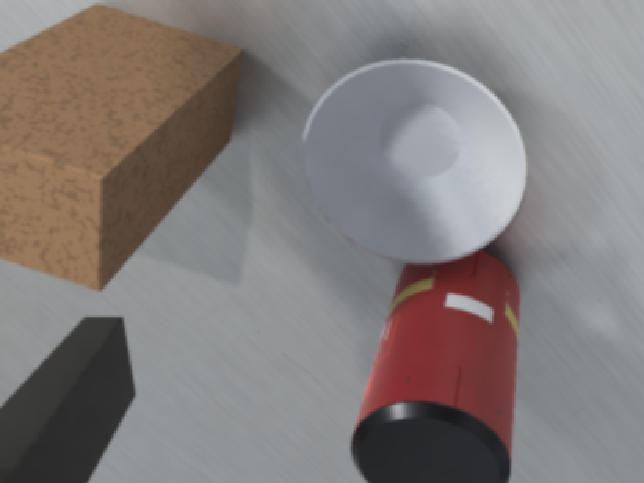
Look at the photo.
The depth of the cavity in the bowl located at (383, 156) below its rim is 1.2 in.
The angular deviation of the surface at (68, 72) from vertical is 0 degrees.
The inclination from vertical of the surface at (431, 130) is 90 degrees.
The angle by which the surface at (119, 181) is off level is 90 degrees.
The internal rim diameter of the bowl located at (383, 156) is 3.8 in.
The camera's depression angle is 54 degrees.
